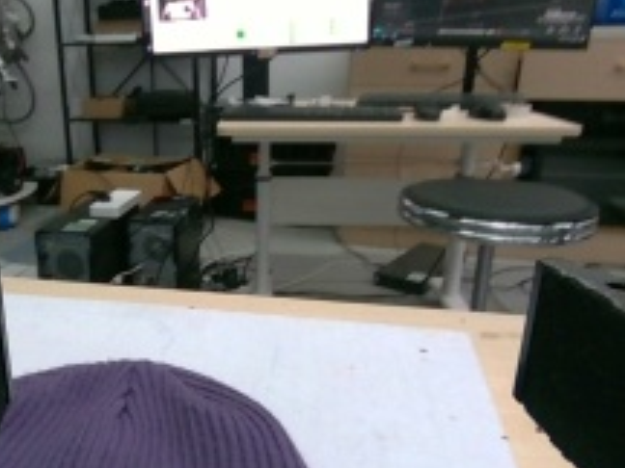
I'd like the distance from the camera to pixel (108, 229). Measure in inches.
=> 67.0
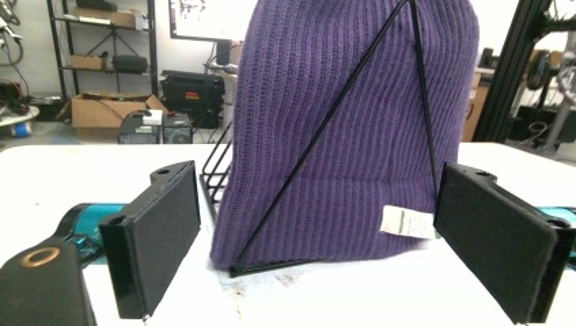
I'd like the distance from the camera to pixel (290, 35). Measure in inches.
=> 6.4
